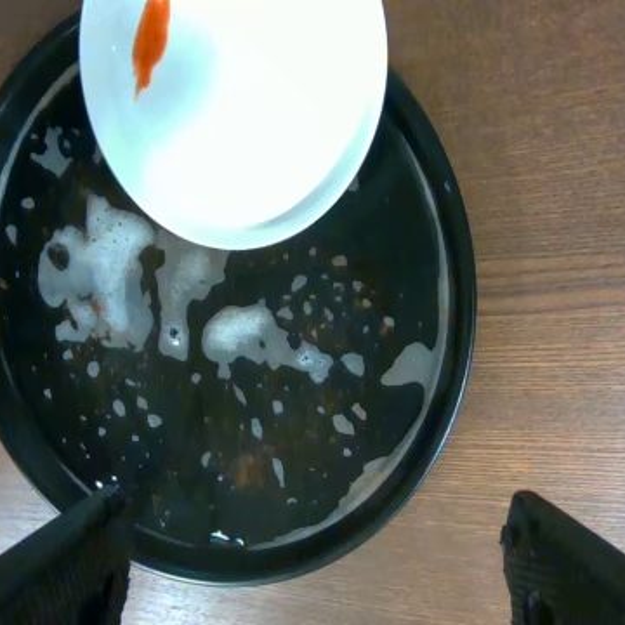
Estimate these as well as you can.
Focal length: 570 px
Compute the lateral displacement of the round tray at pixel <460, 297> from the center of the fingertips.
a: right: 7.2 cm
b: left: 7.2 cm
a
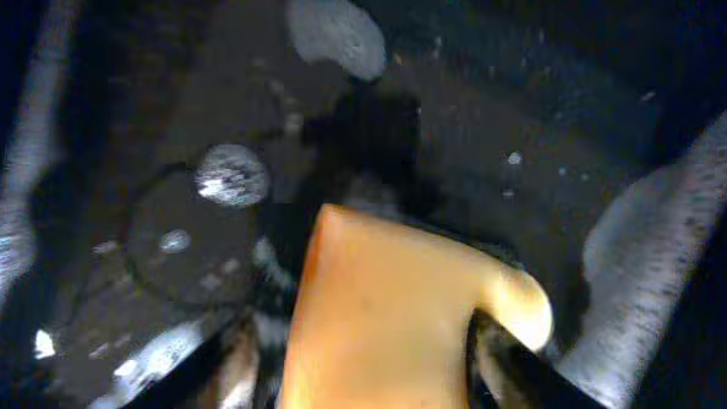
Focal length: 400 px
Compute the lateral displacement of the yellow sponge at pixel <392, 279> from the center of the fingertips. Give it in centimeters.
Right: 0.7 cm.
